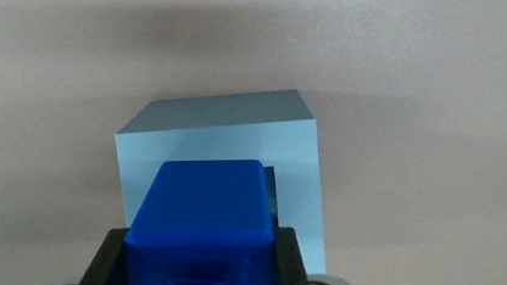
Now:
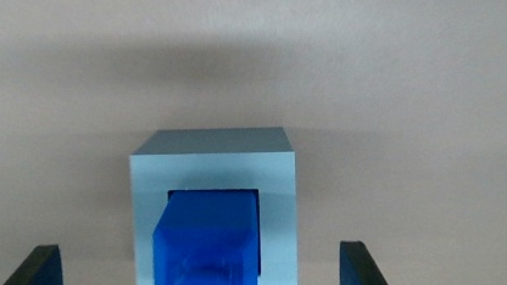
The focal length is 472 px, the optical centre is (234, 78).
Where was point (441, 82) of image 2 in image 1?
[496, 45]
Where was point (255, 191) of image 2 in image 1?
[268, 169]
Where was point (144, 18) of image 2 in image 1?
out of view
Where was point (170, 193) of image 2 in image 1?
[168, 172]
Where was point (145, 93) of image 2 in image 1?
[142, 51]
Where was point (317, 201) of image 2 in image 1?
[341, 181]
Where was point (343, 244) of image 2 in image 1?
on the gripper
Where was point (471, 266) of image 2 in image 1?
out of view
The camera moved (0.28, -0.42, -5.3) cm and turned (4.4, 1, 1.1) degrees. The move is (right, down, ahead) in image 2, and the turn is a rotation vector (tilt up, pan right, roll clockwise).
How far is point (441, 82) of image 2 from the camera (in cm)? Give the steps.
Same point in image 1: (496, 45)
Lens distortion: small
Corrected for the turn = (496, 45) rotated by (-4.4, -1, -1.1) degrees = (484, 77)
Disparity in x = 484 - 441 = 43 px
Pixels from centre = 484 - 234 = 250 px
Depth = (focal length * move right - pixels from centre * move ahead) / disparity = (472 * 0.28 - 250 * (-5.3)) / 43 = (132.16 - (-1325)) / 43 = 1457.16 / 43 = 33.9 cm
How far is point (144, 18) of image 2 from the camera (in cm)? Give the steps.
Same point in image 1: out of view, so can't triangulate
Estimated depth ≈ 34.0 cm
